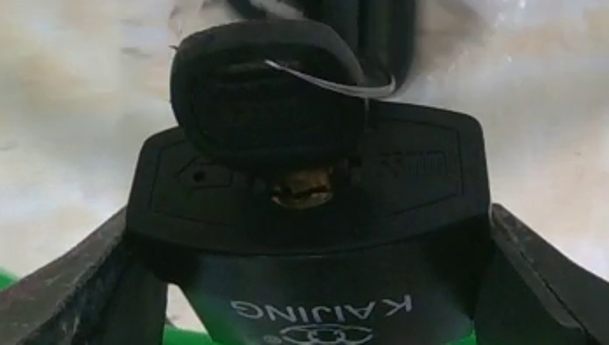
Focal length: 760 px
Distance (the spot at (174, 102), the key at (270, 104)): 0.5 inches.
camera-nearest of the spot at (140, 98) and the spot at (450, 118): The spot at (450, 118).
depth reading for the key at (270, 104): 4.0 inches.
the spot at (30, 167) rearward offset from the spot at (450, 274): 3.0 inches.
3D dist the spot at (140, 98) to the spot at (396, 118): 3.2 inches.
